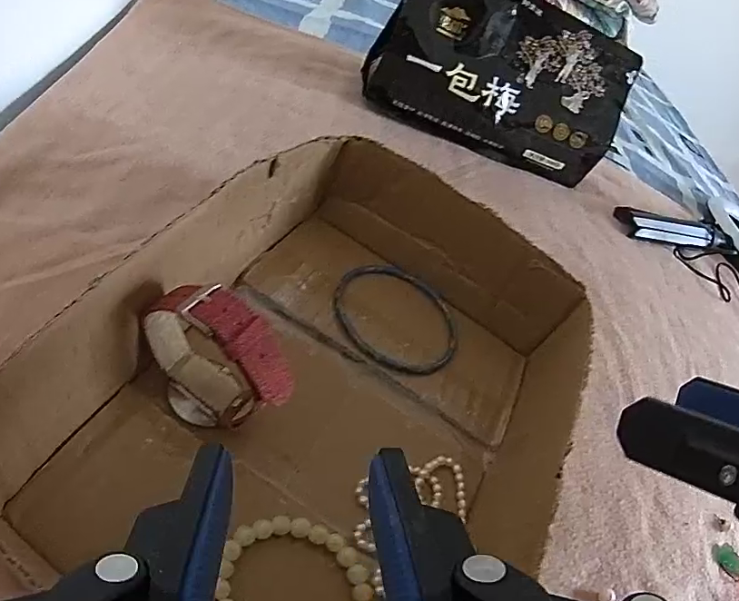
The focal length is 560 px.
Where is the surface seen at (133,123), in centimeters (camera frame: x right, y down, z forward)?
(-15.3, -11.9, 33.6)

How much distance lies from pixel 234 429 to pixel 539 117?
393 mm

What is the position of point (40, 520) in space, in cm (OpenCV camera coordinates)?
(-11.4, 7.8, 16.2)

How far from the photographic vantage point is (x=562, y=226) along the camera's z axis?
461 millimetres

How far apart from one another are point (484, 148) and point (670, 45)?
55.29 inches

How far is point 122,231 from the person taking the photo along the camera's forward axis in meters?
0.270

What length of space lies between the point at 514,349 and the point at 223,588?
0.210 meters

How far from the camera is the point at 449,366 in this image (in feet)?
0.946

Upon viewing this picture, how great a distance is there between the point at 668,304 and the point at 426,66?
0.965ft

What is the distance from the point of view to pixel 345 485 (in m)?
0.223

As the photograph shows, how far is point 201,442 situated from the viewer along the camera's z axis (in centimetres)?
20.9

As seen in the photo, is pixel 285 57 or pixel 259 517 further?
pixel 285 57

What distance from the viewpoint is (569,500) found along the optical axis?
0.267m

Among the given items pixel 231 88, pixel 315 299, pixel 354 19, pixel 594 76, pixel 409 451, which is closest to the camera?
pixel 409 451

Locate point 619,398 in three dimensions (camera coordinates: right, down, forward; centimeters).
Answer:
(16.5, 6.1, 33.8)

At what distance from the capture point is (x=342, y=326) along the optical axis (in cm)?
27.8

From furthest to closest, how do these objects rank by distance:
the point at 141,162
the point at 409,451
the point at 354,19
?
the point at 354,19 > the point at 141,162 > the point at 409,451

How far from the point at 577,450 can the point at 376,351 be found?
0.131m

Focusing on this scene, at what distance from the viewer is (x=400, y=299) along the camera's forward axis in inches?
12.09

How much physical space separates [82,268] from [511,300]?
8.90 inches

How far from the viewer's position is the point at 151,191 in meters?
0.298

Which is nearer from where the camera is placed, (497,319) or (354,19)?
(497,319)

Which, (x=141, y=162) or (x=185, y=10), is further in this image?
(x=185, y=10)
